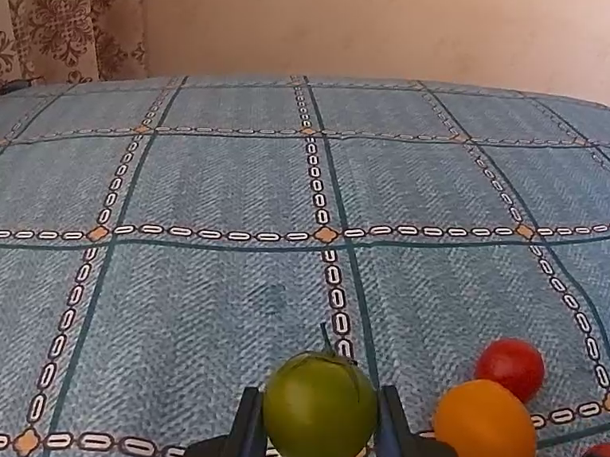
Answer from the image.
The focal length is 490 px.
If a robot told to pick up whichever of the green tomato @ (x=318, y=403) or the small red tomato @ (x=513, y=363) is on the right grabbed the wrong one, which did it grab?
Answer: the green tomato
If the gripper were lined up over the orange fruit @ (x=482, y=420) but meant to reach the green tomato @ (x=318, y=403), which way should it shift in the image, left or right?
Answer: left
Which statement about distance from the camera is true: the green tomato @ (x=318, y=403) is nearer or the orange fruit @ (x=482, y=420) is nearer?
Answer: the green tomato is nearer
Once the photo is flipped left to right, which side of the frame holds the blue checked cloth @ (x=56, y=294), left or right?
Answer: right
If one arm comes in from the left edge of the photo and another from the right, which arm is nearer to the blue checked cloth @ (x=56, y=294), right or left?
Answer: left
